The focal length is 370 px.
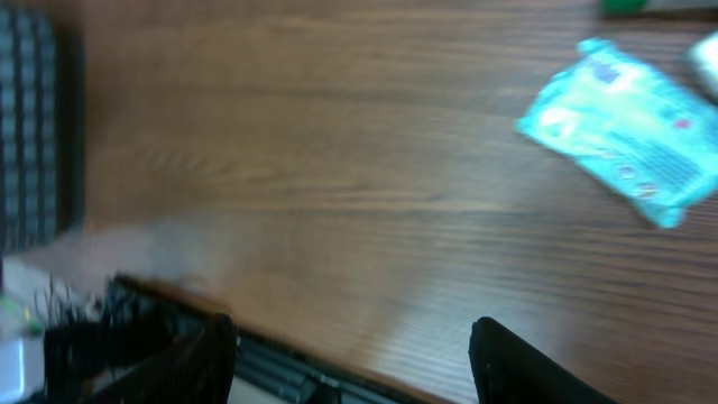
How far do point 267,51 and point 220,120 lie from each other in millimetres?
104

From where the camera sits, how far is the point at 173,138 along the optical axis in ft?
1.58

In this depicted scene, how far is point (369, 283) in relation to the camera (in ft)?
1.21

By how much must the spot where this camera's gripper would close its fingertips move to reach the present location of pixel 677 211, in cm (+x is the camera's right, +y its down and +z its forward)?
(20.2, -2.8, 13.1)

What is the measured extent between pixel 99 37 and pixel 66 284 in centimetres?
43.9

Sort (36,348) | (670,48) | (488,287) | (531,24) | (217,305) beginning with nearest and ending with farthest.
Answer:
(670,48), (531,24), (488,287), (36,348), (217,305)

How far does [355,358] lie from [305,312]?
0.242ft

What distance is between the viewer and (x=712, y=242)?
0.803 ft

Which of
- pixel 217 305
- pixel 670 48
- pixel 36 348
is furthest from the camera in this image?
pixel 217 305

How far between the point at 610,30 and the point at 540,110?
0.07 meters

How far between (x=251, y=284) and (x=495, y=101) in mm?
337

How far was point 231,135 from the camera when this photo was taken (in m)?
0.43

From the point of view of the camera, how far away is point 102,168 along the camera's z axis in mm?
566

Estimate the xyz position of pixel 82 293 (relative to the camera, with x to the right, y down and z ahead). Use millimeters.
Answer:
(-481, 164, 634)

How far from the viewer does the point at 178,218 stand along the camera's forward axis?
1.625ft

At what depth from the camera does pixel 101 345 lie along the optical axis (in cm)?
39.3

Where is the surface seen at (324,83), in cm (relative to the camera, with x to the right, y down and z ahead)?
(-3.1, -11.8, 36.9)

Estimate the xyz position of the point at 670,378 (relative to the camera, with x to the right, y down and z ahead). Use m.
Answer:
(0.229, 0.130, 0.263)

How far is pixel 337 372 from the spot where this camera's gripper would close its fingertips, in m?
0.32

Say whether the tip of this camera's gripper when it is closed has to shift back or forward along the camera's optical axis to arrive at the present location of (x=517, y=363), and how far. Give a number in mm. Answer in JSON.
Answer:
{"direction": "back", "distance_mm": 26}

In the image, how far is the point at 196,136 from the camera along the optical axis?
0.46m

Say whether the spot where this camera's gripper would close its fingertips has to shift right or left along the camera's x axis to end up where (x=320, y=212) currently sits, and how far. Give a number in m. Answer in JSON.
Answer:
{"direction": "left", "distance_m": 0.037}

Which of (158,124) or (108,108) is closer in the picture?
(158,124)

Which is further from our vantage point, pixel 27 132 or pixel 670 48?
pixel 27 132

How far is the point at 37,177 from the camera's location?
0.53m

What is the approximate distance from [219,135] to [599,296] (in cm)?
42.0

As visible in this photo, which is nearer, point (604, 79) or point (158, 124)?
point (604, 79)
